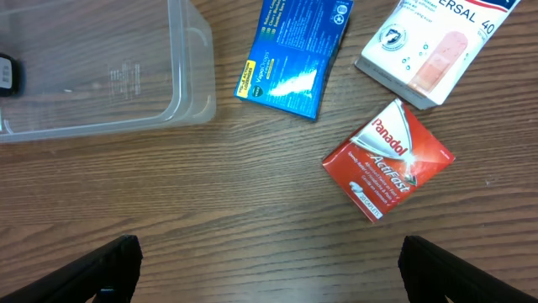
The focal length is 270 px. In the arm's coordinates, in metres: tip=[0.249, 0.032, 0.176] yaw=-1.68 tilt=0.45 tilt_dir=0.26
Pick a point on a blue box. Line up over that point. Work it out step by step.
Blue box: pixel (301, 26)
Where the gripper would land: (298, 182)
Error right in the image ≈ 0.003 m
Error up in the image ≈ 0.145 m
Image right, in the arm's axes = (cos(yaw), sin(yaw)) = (cos(-1.68), sin(-1.68)) = (-0.109, -0.994)
Image up, in the arm's axes = (-sin(yaw), cos(yaw)) = (0.994, -0.109)
Move = error right × image right + error up × image up = 0.003 × (-0.109, -0.994) + 0.145 × (0.994, -0.109) = (0.144, -0.019) m
Goal = tip + move = (0.249, 0.032) + (0.144, -0.019) = (0.393, 0.013) m
Length of the move = √(0.144² + (-0.019)²) = 0.145 m
Lined up already (within 0.02 m)? 0.145 ≥ 0.02, so no
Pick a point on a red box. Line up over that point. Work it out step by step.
Red box: pixel (391, 156)
Where the gripper would land: (298, 182)
Error right in the image ≈ 0.081 m
Error up in the image ≈ 0.029 m
Image right, in the arm's axes = (cos(yaw), sin(yaw)) = (cos(-1.68), sin(-1.68)) = (-0.109, -0.994)
Image up, in the arm's axes = (-sin(yaw), cos(yaw)) = (0.994, -0.109)
Move = error right × image right + error up × image up = 0.081 × (-0.109, -0.994) + 0.029 × (0.994, -0.109) = (0.020, -0.084) m
Goal = tip + move = (0.249, 0.032) + (0.020, -0.084) = (0.269, -0.052) m
Length of the move = √(0.020² + (-0.084)²) = 0.086 m
Lined up already (within 0.02 m)? 0.086 ≥ 0.02, so no
